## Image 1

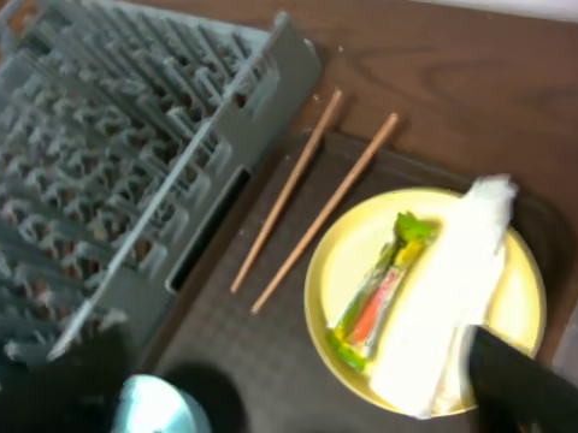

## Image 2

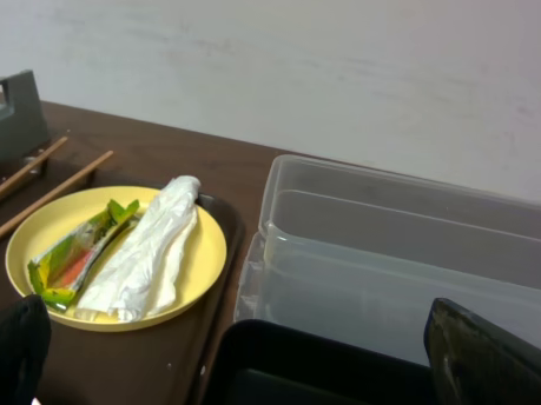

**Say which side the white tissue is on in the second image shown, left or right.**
left

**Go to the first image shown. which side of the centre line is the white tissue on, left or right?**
right

